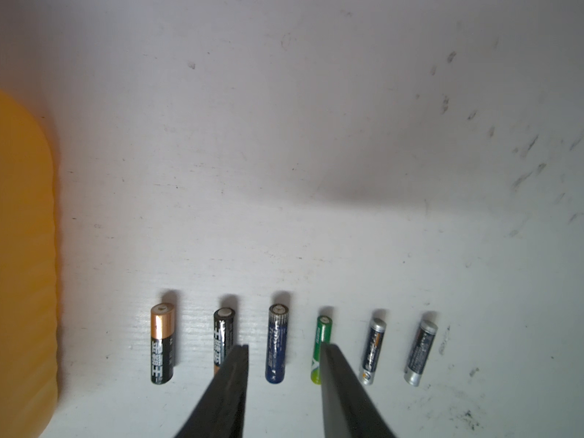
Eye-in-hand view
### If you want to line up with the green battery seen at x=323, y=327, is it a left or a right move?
right

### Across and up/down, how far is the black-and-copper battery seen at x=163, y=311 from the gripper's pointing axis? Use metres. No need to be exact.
0.08 metres to the left, 0.03 metres down

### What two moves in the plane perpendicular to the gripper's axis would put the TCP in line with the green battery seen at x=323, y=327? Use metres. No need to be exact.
0.03 metres to the right, 0.04 metres down

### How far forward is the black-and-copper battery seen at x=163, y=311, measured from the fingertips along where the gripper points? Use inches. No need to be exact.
2 inches

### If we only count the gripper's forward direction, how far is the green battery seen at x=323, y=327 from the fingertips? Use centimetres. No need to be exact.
5 centimetres

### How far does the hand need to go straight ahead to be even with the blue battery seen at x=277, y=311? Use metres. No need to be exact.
0.05 metres

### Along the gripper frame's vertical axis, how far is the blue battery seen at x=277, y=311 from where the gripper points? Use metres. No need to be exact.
0.03 metres down

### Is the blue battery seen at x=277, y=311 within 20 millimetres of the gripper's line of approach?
no

